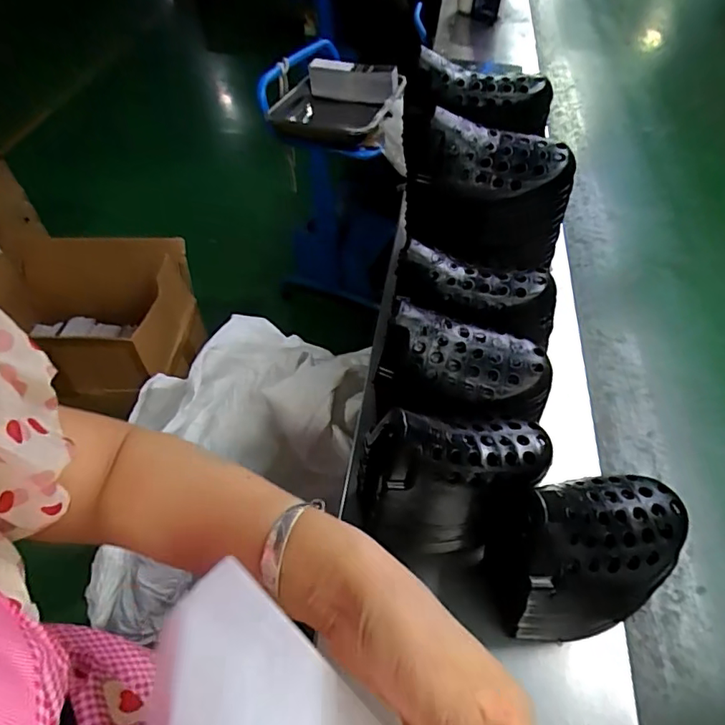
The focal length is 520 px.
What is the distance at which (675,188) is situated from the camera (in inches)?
33.75

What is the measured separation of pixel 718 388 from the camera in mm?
577

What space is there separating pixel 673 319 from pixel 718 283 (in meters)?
0.112

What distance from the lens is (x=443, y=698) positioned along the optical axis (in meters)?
0.179

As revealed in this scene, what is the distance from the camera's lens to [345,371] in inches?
27.47

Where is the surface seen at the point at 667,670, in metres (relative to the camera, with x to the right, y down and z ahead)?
(0.235, 0.238, 0.403)

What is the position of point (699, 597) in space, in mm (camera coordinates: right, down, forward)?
(282, 196, 437)

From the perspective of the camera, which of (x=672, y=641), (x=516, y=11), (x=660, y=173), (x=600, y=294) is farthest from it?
(x=516, y=11)

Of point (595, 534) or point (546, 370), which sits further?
point (546, 370)

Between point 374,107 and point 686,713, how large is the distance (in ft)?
4.514

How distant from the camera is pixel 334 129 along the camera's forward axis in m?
1.215

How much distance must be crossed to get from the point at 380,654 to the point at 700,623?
361 mm

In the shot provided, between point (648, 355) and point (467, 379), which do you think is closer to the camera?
point (467, 379)

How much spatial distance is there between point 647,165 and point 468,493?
0.811m

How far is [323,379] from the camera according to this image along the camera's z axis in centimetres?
69.8

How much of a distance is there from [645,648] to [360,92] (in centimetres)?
133.9

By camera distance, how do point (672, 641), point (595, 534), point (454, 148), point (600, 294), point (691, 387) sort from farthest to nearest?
1. point (600, 294)
2. point (691, 387)
3. point (454, 148)
4. point (672, 641)
5. point (595, 534)

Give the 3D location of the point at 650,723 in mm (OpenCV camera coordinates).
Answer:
(209, 262, 379)

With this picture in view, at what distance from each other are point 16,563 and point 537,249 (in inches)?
19.86

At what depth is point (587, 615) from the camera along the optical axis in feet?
1.263

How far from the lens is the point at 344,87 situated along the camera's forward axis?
1.409 metres

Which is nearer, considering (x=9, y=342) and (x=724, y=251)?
(x=9, y=342)

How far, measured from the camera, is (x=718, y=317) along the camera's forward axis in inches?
25.71
